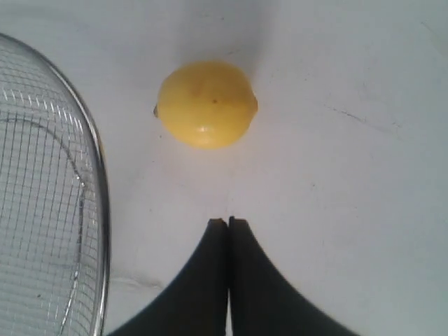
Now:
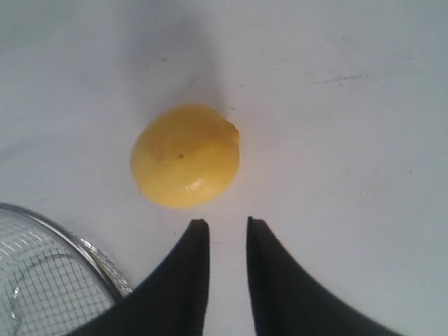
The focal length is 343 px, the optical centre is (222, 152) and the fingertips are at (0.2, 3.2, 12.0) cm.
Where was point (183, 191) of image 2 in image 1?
[193, 129]
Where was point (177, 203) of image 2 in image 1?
[179, 135]
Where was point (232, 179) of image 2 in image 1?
[233, 141]
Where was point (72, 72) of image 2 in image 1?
out of view
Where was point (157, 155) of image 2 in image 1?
[194, 90]
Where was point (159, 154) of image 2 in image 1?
[197, 91]
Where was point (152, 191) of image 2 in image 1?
[169, 116]
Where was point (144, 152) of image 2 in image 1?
[181, 83]
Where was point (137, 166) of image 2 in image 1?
[168, 91]
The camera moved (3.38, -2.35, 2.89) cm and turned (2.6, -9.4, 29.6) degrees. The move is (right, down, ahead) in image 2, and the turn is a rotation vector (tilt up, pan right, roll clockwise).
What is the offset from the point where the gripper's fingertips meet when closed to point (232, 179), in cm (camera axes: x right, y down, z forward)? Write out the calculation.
In image 1: (233, 141)
Lens distortion: small
Corrected for the turn = (233, 141) rotated by (-2.6, 9.4, -29.6) degrees = (285, 137)
Parallax in x = 285 − 232 = 53 px
Pixels from centre = 285 − 222 = 63 px
Depth = (focal length × move right − pixels from centre × move ahead) / parallax = (343 × 3.38 − 63 × 2.89) / 53 = (1159.34 − 182.07) / 53 = 977.27 / 53 = 18.4 cm
Right of the camera = (x − centre x) × depth / focal length = (232 − 222) × 18.4 / 343 = 0.5 cm
Down from the camera = (y − centre y) × depth / focal length = (179 − 152) × 18.4 / 343 = 1.4 cm
Offset = (right, down, depth) − fingertips = (0.5, 1.4, 18.4) − (0.2, 3.2, 12.0) = (0.3, -1.8, 6.4) cm
Is that point where the fingertips would close? no
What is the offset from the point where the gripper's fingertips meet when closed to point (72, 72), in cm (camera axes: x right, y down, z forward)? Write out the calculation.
In image 1: out of view, so can't triangulate
Depth by eye ≈ 25.6 cm
Right of the camera = (x − centre x) × depth / focal length = (72 − 222) × 25.6 / 343 = -11.2 cm
Down from the camera = (y − centre y) × depth / focal length = (72 − 152) × 25.6 / 343 = -6.0 cm
Offset = (right, down, depth) − fingertips = (-11.2, -6.0, 25.6) − (0.2, 3.2, 12.0) = (-11.4, -9.2, 13.6) cm
Is that point where the fingertips would close? no
